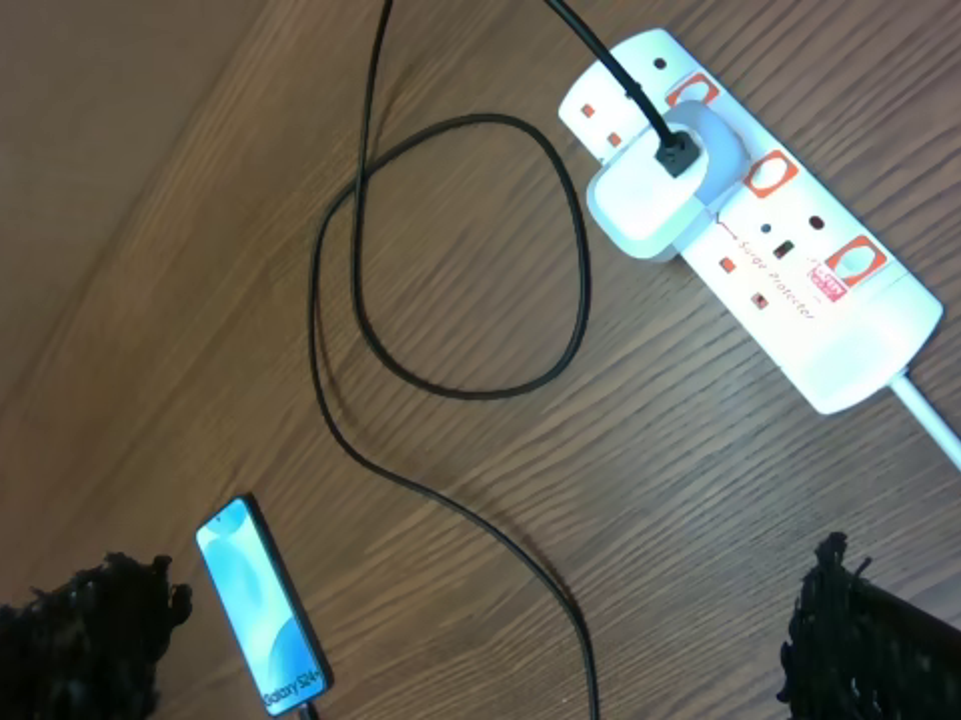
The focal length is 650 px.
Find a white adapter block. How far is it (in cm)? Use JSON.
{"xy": [801, 273], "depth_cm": 28.5}
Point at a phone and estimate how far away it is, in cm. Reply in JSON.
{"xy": [237, 547], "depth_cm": 50.3}
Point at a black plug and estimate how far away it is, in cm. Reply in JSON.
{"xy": [677, 157], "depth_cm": 27.4}
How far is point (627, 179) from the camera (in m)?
0.291
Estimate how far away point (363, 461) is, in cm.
44.4
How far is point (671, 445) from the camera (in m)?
0.342
